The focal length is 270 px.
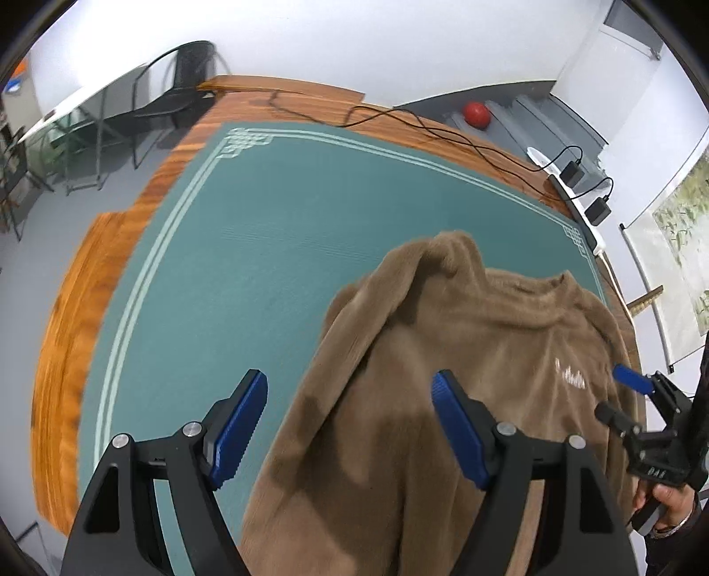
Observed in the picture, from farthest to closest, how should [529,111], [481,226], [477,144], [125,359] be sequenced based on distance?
[529,111]
[477,144]
[481,226]
[125,359]

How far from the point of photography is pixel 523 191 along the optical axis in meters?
0.45

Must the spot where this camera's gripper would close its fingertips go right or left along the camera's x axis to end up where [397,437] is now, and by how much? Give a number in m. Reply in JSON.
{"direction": "right", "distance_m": 0.034}

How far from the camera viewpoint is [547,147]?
1152mm

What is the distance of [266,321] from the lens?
0.759 ft

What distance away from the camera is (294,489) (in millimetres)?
148

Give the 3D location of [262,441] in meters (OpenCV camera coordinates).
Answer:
(-0.067, 0.109, 0.186)

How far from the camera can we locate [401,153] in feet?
1.27

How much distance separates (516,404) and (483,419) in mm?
186

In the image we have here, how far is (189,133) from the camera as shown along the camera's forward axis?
34.5cm

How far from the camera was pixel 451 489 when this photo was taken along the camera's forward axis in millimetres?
154

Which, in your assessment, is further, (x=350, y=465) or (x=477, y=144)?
(x=477, y=144)

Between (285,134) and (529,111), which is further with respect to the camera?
(529,111)

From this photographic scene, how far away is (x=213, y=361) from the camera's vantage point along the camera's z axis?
0.677 ft

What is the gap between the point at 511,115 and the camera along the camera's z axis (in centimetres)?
139.7

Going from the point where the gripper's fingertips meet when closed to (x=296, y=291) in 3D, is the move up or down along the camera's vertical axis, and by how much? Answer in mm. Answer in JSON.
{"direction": "up", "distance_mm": 44}

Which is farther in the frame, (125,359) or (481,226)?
(481,226)

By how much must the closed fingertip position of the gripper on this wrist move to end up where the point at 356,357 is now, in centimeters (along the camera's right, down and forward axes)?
(0.6, 0.3, 5.3)

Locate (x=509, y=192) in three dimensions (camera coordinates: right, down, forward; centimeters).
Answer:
(30.2, -20.6, 41.9)

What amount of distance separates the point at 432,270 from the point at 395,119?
1.377 feet

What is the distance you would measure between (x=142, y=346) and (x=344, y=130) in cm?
42.2

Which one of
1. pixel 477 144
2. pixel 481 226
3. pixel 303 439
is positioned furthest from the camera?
pixel 477 144

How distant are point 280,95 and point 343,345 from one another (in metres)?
0.55

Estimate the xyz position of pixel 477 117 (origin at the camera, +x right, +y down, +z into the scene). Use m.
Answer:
(0.886, -1.275, 1.411)

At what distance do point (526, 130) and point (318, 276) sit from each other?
6.526 feet

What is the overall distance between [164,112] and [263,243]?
1540mm

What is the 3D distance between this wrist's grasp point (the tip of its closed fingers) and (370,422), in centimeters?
6.7
